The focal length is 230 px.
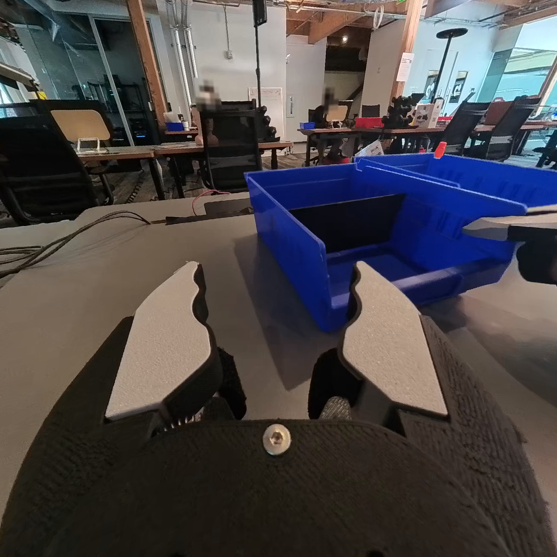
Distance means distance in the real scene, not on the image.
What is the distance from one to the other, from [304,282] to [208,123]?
6.668ft

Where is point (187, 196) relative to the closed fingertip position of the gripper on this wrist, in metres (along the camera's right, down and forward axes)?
(-1.274, -1.135, 3.120)

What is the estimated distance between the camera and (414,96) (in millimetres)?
4054

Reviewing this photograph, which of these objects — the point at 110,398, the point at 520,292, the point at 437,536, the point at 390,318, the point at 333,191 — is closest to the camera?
the point at 437,536

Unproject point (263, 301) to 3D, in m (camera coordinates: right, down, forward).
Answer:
(-0.018, 0.027, 0.273)

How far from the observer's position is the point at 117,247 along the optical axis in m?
0.391

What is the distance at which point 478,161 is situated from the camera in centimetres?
45.9

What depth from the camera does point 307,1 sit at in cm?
463.1

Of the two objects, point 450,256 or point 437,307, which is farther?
point 450,256

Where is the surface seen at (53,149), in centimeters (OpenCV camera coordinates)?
(-137.1, -78.8, 142.4)

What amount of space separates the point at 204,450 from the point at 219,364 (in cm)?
3.0

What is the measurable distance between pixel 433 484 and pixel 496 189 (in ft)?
1.892

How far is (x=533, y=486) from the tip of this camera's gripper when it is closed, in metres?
0.121

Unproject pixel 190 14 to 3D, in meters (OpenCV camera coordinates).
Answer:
(-1.760, -5.273, 4.671)

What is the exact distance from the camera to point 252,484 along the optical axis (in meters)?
0.043

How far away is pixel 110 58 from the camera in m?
4.466

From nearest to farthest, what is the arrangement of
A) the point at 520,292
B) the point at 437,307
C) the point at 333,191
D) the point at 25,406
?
the point at 25,406, the point at 437,307, the point at 520,292, the point at 333,191

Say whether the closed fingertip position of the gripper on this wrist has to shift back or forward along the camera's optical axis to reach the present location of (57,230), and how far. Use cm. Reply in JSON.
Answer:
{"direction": "forward", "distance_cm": 36.0}

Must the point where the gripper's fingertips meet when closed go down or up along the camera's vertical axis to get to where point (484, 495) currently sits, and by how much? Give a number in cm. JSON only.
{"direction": "down", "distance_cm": 5.1}

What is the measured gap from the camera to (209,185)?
203.0 cm

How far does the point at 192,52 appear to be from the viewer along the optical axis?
4940mm

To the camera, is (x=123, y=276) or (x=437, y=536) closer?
(x=437, y=536)

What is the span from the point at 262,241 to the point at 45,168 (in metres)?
1.911

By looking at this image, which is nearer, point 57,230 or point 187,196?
point 57,230

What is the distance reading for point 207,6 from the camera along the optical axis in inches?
187.00

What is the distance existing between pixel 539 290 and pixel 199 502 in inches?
16.01

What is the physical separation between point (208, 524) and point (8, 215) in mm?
4067
